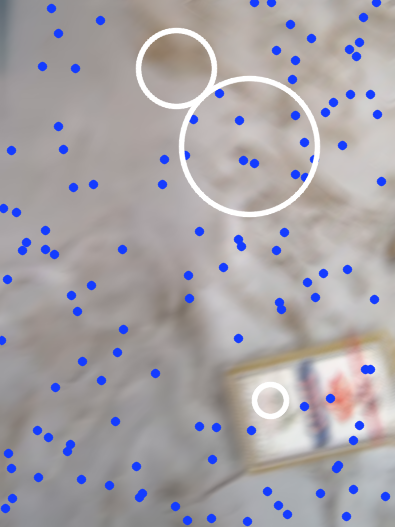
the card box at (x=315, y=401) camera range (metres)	0.274
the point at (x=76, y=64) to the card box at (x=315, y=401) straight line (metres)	0.255
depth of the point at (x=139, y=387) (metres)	0.319
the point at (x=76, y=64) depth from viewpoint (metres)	0.315
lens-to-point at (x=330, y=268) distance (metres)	0.284
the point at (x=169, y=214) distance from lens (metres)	0.307
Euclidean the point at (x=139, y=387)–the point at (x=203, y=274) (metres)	0.078
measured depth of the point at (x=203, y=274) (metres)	0.304
